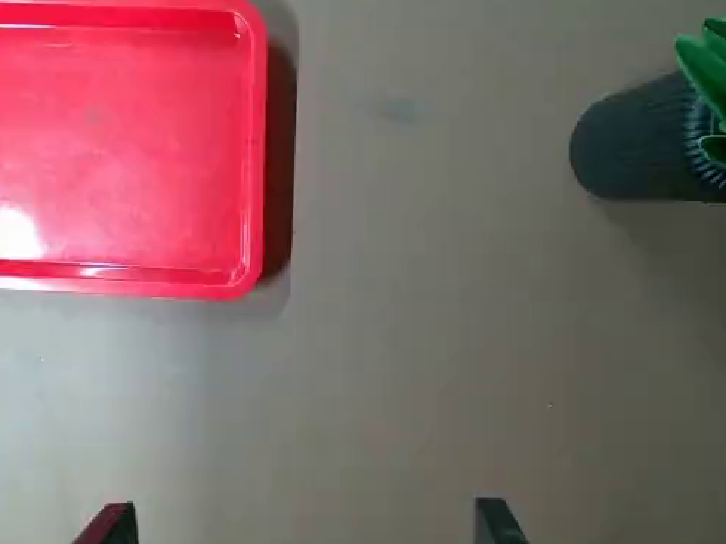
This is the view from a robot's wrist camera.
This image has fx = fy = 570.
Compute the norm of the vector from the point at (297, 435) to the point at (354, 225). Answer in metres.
0.220 m
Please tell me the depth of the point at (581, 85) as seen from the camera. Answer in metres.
0.533 m
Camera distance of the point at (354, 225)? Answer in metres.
0.547 m
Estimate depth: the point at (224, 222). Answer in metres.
0.544 m
